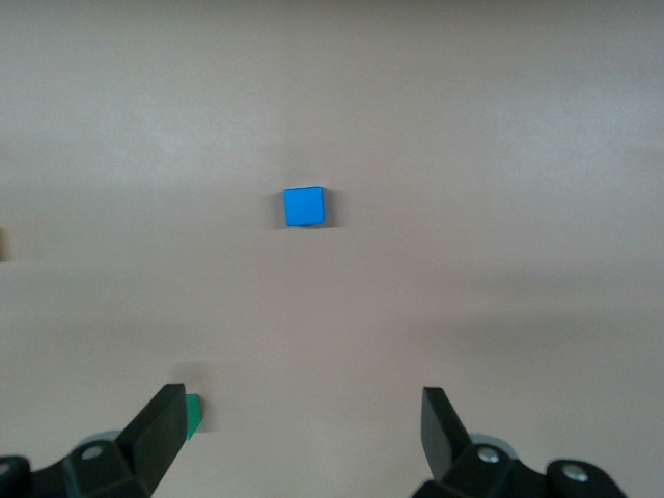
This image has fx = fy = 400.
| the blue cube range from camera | 0.525 m |
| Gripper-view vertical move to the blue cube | up |
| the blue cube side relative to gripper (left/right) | left |
